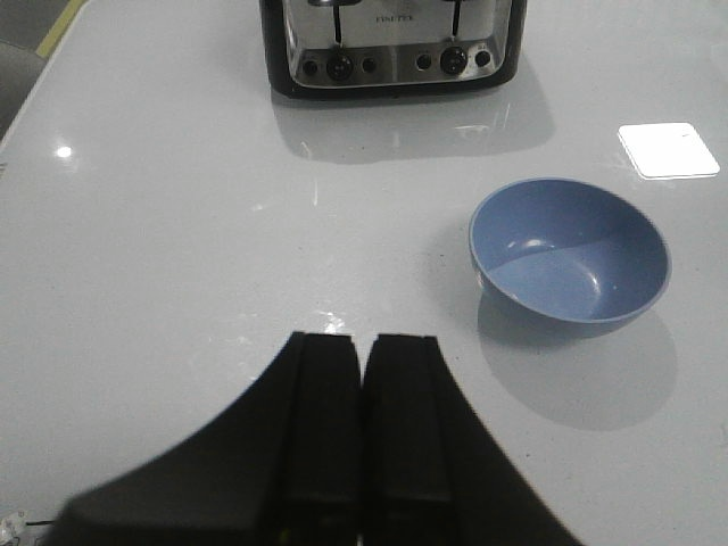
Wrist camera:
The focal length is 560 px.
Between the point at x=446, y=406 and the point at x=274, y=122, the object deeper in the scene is the point at x=274, y=122.
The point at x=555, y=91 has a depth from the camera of 61 centimeters.
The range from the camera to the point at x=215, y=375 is 39 centimeters.
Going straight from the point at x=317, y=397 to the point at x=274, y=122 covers 52 centimeters.
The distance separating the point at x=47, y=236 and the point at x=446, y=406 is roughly 49 centimeters.
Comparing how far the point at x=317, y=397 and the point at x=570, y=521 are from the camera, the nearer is the point at x=317, y=397.
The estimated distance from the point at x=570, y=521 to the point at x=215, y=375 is 24 centimeters.
